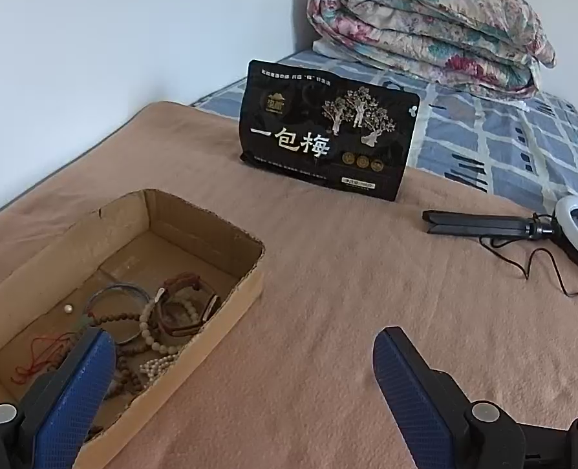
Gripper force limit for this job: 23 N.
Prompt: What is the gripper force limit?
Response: 23 N

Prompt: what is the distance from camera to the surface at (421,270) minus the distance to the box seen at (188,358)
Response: 6.1 in

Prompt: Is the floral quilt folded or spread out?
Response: The floral quilt is folded up.

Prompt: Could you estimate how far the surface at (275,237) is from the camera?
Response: 18.2 in

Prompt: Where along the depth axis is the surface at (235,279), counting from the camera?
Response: 15.8 in

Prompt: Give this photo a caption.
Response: A cardboard box of bracelets and a black snack pouch sit on a brown blanket.

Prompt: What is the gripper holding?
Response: The gripper isn't holding anything; its fingers are apart.

